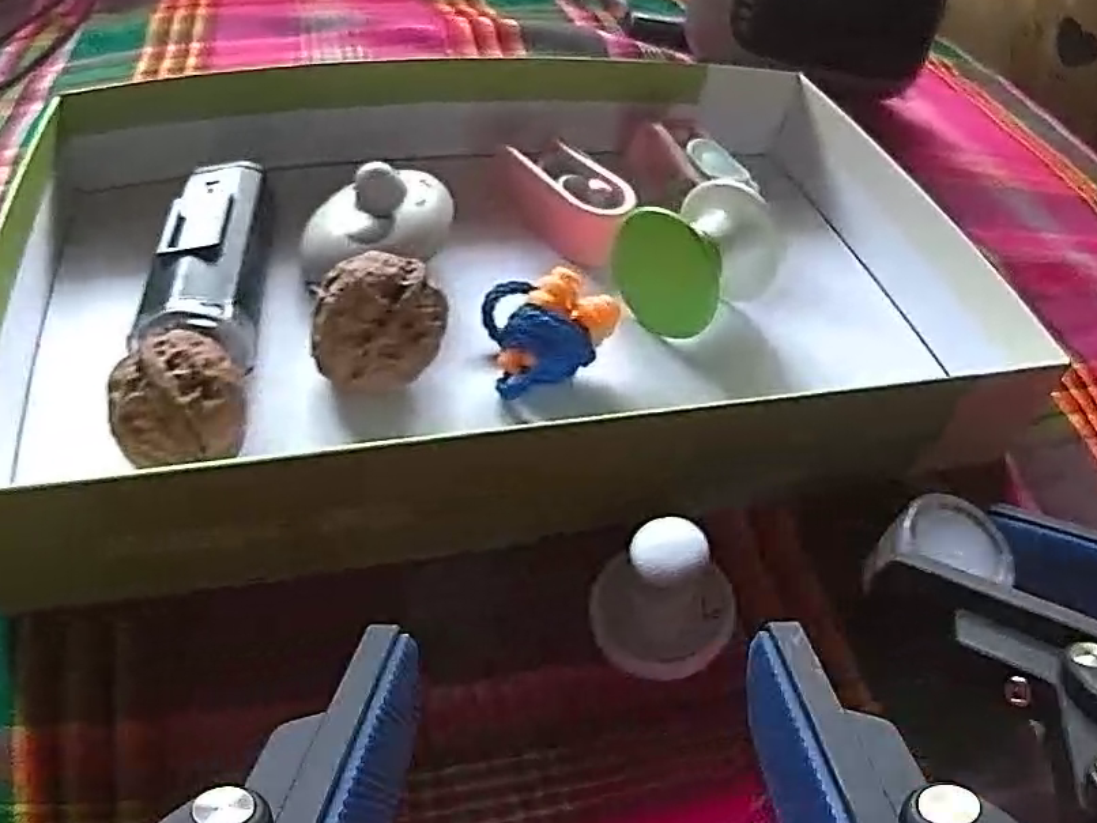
**Suppose a straight sweep across the picture passes the stopper and then the dark metal cylinder at [207, 256]. Does it end on the left or right side?**
left

**If the green-ended spool is going to bump into the dark metal cylinder at [207, 256] by moving sideways, it has to move which way in the picture, left or right?**
left

**If a pointer landed on the grey knobbed lid when it was meant for the stopper, which direction would correct it, left or right?**
right

**Picture this frame reflected across its horizontal center line. On which side of the grey knobbed lid, right or left, does the green-ended spool land?**
right

**If a marble started at the shallow green-walled tray at [339, 513] and rolled straight toward the left edge of the photo, would it cross the photo's centre line?**
no

**To get the shallow green-walled tray at [339, 513] more centred, should the arm rotate the camera a bit left?**
yes

